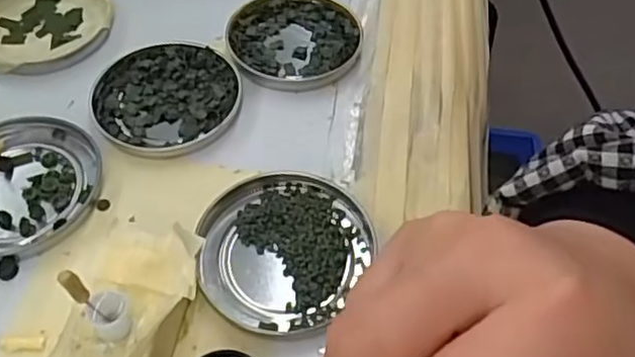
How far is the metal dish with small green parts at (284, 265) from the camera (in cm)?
29.3
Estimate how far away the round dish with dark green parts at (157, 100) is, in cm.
35.5
